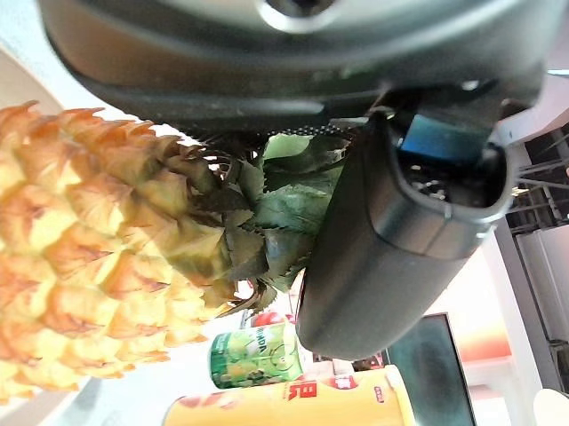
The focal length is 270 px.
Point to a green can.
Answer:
(253, 355)

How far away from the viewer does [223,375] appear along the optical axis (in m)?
0.32

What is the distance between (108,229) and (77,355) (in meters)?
0.04

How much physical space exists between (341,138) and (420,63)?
2.9 cm

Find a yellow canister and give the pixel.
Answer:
[293, 403]

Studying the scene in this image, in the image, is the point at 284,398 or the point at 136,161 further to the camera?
the point at 284,398

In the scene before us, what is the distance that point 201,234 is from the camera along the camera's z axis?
8.0 cm

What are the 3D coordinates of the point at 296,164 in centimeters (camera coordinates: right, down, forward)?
(0.0, -1.8, 8.1)

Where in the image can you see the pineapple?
(98,258)

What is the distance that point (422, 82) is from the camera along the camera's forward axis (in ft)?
0.16

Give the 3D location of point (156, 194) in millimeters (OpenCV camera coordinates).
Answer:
(-41, -9, 78)

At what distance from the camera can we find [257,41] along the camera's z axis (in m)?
0.04

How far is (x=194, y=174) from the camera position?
0.08 metres

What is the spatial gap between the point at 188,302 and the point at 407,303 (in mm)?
62

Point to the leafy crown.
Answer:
(284, 204)

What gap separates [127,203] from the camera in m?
0.08

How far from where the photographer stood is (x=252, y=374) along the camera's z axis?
1.011ft

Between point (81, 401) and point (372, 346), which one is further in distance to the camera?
point (81, 401)

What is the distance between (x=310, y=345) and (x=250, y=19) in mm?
85

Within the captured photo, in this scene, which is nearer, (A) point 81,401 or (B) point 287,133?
(B) point 287,133

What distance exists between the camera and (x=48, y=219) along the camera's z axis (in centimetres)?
6.9
